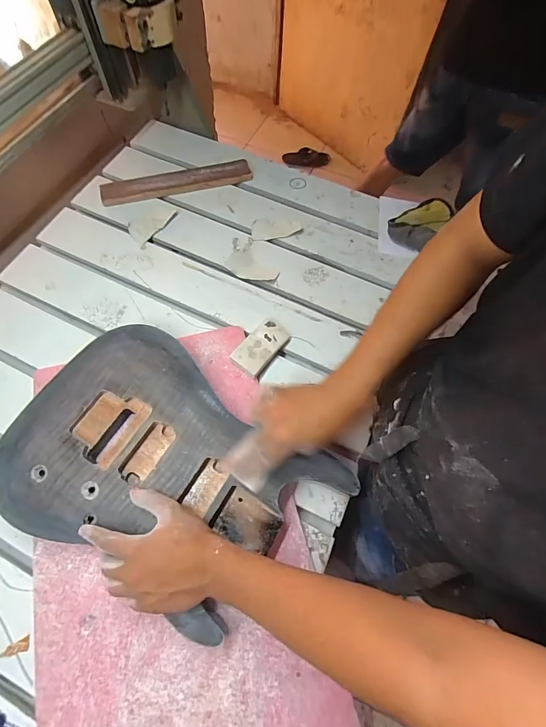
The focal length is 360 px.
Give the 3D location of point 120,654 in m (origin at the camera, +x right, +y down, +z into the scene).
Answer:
(-0.176, 0.335, 0.423)

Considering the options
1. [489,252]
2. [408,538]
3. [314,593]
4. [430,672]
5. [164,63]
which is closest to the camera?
[430,672]

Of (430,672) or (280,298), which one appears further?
(280,298)

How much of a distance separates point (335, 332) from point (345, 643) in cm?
42.8

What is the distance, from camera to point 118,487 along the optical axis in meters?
0.449

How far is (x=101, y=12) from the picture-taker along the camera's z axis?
1.674 ft

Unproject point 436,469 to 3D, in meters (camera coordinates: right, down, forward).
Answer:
(0.159, 0.102, 0.360)

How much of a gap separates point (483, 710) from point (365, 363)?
11.17 inches

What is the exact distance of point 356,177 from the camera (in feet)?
6.139

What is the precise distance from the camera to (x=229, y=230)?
0.682 m

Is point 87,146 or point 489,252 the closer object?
point 489,252

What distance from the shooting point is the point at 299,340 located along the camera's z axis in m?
0.599

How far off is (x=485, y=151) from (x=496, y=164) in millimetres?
48

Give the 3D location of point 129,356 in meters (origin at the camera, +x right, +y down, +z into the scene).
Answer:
(-0.212, -0.013, 0.516)

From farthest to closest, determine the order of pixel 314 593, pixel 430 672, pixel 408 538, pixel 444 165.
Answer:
pixel 444 165 → pixel 408 538 → pixel 314 593 → pixel 430 672

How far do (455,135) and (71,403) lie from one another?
1302 millimetres

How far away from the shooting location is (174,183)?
2.278ft

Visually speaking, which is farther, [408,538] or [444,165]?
[444,165]

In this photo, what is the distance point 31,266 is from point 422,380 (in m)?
0.676

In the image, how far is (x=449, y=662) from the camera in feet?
0.775

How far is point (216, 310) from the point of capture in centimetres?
61.1

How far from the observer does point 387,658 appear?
25.6cm

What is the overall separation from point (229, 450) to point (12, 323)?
439 mm
